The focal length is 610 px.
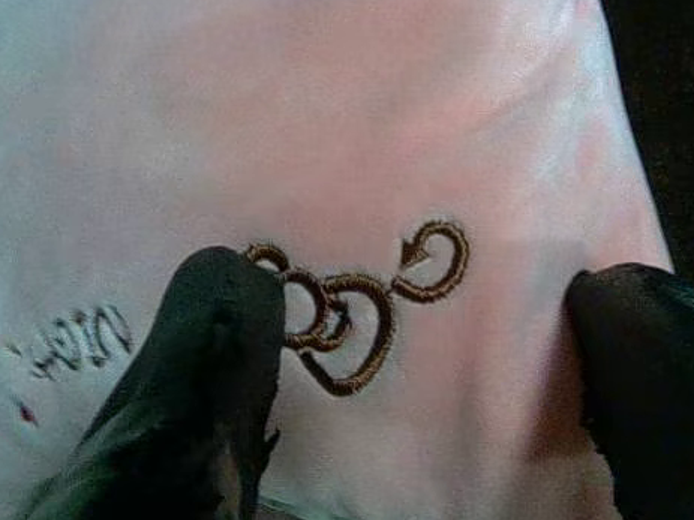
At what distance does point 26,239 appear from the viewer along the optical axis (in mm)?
166

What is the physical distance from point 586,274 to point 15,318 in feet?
0.495

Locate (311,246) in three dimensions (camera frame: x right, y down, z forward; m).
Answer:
(-0.006, -0.002, 0.112)

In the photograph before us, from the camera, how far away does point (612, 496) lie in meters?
0.096

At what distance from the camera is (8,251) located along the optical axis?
17.2 centimetres

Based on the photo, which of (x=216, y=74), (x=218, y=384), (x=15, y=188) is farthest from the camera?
(x=15, y=188)

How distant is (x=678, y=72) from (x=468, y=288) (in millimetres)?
102

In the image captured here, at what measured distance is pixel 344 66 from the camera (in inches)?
4.44

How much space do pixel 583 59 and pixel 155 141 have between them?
90 millimetres

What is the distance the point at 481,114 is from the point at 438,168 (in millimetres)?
12

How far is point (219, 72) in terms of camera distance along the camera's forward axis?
4.99 inches

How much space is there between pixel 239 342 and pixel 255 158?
0.169ft

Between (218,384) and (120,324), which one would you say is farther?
(120,324)

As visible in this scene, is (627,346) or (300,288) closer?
(627,346)

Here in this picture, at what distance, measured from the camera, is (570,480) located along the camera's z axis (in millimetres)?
97

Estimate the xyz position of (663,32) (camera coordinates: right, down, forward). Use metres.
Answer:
(0.086, -0.062, 0.158)

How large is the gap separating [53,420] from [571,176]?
15.5cm

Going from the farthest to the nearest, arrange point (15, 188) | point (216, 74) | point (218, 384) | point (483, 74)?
1. point (15, 188)
2. point (216, 74)
3. point (483, 74)
4. point (218, 384)

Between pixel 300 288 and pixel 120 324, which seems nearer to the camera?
pixel 300 288

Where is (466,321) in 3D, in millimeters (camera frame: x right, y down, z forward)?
(20, 10, 100)

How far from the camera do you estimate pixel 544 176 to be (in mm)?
107

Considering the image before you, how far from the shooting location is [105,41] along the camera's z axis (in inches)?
5.79

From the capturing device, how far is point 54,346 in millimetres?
166
